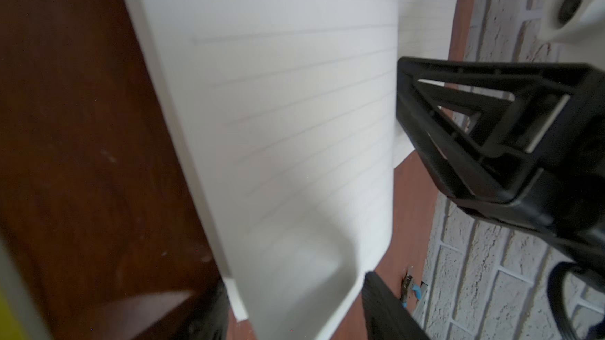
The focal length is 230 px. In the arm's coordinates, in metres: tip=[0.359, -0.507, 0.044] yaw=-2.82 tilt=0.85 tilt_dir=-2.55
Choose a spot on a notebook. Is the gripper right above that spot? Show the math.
Notebook: pixel (275, 23)
Where the gripper would land: (265, 250)
Gap right in the image ≈ -0.013 m (measured parallel to the ground, though from here the point appears right of the landing spot)
Gap up in the image ≈ 0.087 m
Image right, in the arm's axes = (cos(yaw), sin(yaw)) = (cos(-2.82), sin(-2.82)) = (-0.949, -0.316)
Image up, in the arm's axes = (-sin(yaw), cos(yaw)) = (0.316, -0.949)
Move = gap right × image right + gap up × image up = -0.013 × (-0.949, -0.316) + 0.087 × (0.316, -0.949) = (0.040, -0.078) m
Goal = tip + move = (0.359, -0.507) + (0.040, -0.078) = (0.399, -0.585) m
Length of the move = √(0.040² + (-0.078)²) = 0.088 m
Lined up (within 0.02 m)? 0.088 ≥ 0.02, so no
